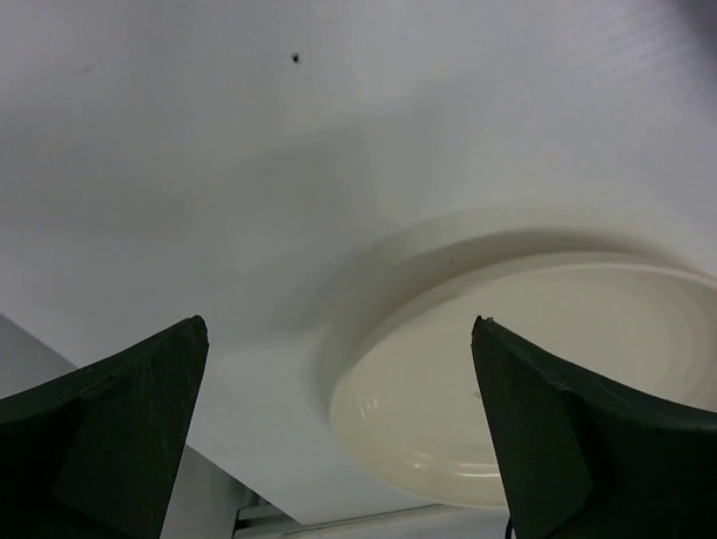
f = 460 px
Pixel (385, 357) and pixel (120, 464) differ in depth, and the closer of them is pixel (120, 464).
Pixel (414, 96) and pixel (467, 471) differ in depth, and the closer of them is pixel (414, 96).
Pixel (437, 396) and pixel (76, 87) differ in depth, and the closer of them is pixel (76, 87).
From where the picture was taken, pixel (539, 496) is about 9.6 centimetres away.
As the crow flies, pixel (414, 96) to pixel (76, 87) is 10.8 centimetres.
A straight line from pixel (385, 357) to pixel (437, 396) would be 4.4 centimetres long.
